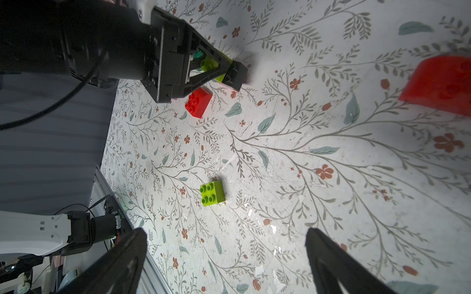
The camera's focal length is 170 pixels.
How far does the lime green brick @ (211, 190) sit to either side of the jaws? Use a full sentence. The left/right gap between the gripper fingers and the lime green brick @ (211, 190) measures 2.7 centimetres left.
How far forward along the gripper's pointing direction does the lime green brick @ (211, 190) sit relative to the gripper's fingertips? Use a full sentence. The lime green brick @ (211, 190) lies ahead of the gripper tips, along the gripper axis, by 13.8 centimetres.
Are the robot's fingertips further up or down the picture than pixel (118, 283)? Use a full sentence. In the picture, the robot's fingertips appear further up.
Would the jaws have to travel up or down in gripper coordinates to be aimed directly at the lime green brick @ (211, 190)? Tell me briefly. Go down.
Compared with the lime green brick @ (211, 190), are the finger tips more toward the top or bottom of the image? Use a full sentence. The finger tips are closer to the bottom edge than the lime green brick @ (211, 190).
